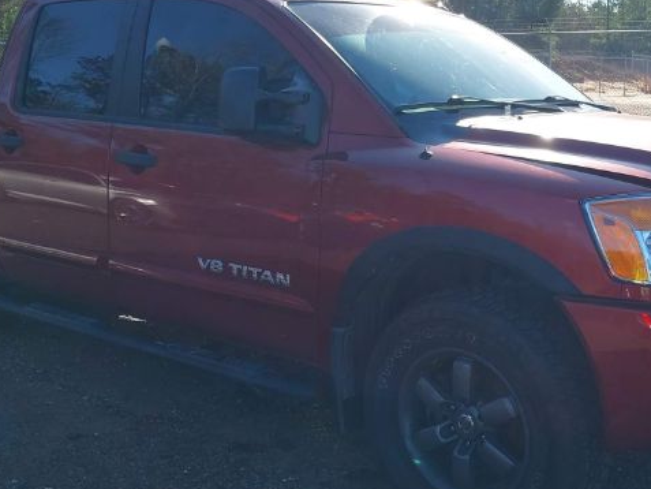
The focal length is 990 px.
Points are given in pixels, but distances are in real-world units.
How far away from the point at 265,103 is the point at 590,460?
1.79m

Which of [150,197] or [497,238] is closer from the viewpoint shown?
[497,238]

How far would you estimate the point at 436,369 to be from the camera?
3.49 metres

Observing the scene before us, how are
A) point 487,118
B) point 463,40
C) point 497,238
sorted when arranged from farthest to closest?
point 463,40
point 487,118
point 497,238

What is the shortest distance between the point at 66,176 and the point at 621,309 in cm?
281

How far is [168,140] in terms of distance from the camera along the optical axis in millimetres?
4243

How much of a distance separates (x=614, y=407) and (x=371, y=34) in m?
1.92

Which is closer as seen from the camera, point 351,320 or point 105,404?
point 351,320

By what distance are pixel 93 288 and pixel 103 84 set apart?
38.0 inches

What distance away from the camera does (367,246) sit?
356cm

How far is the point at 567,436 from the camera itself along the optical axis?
3.06m

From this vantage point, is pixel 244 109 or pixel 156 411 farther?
pixel 156 411

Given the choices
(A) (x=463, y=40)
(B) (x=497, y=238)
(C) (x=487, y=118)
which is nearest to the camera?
(B) (x=497, y=238)

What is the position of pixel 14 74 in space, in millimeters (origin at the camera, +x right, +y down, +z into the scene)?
(-1595, -874, 5179)

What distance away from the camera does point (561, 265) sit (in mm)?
3049

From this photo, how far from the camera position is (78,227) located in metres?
4.70

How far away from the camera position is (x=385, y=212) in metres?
3.50

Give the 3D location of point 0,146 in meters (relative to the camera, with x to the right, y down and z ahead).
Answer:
(-1.63, -0.49, 5.07)

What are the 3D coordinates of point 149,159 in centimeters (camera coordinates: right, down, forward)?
(-76, -37, 430)

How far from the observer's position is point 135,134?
14.4ft

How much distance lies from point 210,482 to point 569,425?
1579mm

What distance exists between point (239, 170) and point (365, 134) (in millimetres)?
600

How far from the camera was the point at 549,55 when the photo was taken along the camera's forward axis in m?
33.6
